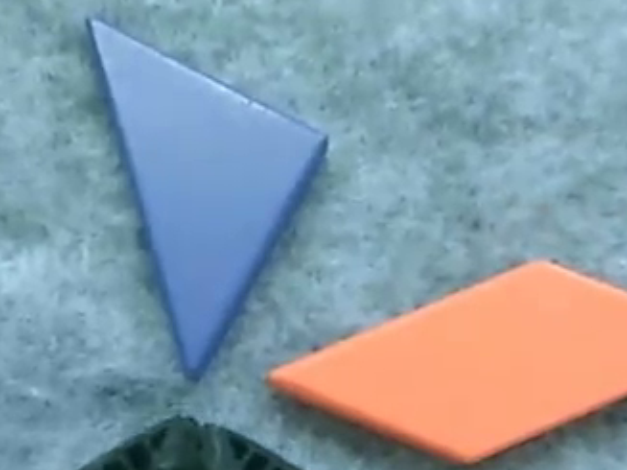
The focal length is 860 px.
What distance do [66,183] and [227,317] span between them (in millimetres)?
40

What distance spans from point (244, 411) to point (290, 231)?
0.033 meters

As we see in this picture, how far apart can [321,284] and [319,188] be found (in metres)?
0.018

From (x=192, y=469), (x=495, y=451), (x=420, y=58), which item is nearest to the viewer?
(x=192, y=469)

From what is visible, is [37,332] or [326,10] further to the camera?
[326,10]

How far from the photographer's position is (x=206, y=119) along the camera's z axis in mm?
153

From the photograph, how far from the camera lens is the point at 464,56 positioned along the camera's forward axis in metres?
0.168

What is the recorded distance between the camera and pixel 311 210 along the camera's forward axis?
0.518ft

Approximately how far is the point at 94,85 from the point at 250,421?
0.226 ft

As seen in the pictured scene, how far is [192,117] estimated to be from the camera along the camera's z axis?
0.153 m

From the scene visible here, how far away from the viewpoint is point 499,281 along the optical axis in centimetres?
14.9

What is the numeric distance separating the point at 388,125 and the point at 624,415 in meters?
0.066

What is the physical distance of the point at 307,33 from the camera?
0.168 metres

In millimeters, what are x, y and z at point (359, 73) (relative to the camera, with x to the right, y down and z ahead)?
(9, -30, 166)

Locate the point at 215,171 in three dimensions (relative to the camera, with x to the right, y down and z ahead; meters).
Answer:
(-0.017, -0.011, 0.150)

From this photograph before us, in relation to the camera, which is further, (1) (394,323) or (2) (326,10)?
(2) (326,10)

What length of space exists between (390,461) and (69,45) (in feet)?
0.317

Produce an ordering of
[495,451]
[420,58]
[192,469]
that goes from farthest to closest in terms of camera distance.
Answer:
1. [420,58]
2. [495,451]
3. [192,469]

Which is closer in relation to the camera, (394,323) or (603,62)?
(394,323)

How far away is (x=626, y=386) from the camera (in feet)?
0.473

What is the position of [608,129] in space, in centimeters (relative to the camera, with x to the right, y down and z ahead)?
(5.4, -1.9, 16.6)

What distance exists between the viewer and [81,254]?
0.500 ft

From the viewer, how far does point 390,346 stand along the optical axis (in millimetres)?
144
